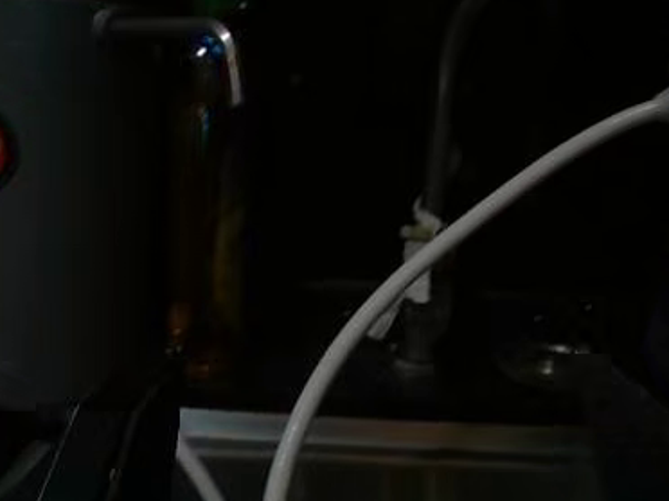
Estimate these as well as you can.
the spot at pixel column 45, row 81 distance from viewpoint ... 386 millimetres
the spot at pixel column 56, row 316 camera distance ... 422 millimetres
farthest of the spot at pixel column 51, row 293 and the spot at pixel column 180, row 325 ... the spot at pixel column 180, row 325
